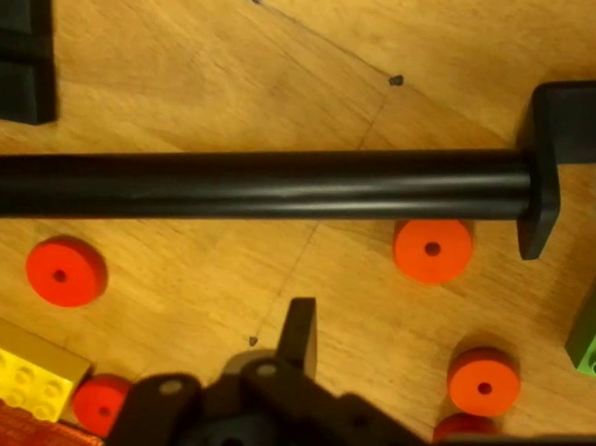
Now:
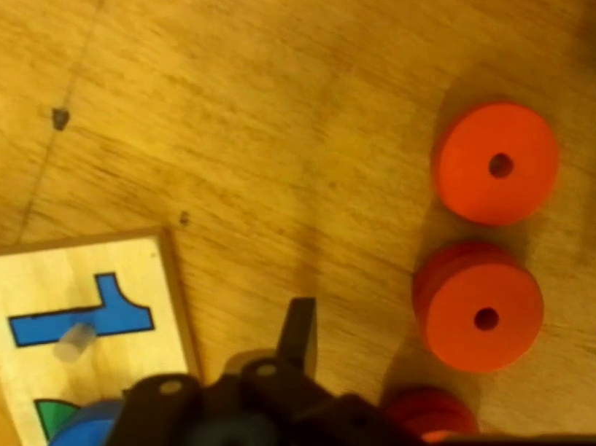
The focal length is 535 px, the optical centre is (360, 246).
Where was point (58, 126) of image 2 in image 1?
[251, 344]
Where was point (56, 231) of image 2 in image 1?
hidden
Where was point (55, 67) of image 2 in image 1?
[253, 319]
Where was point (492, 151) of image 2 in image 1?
[479, 381]
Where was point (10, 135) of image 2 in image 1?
[228, 346]
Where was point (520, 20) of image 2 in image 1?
[502, 311]
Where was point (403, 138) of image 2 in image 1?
[431, 362]
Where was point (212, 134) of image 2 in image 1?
[328, 353]
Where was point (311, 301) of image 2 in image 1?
on the gripper
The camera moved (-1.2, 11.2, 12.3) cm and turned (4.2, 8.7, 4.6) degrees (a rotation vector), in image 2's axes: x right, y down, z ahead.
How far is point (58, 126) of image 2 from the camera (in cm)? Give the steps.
Match in image 1: (251, 344)
Lens distortion: small
With the camera's turn undone = (251, 344) rotated by (-4.2, -8.7, -4.6) degrees = (171, 403)
Shift in y = 403 − 126 = 277 px
Pixels from centre = 403 − 246 = 157 px
Depth = (focal length × move down − pixels from centre × move ahead) / shift = (535 × 11.2 − 157 × 12.3) / 277 = (5992 − 1931.1) / 277 = 4060.9 / 277 = 14.7 cm
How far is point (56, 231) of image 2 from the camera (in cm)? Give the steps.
Match in image 1: hidden, so can't triangulate
Estimated depth ≈ 15.7 cm
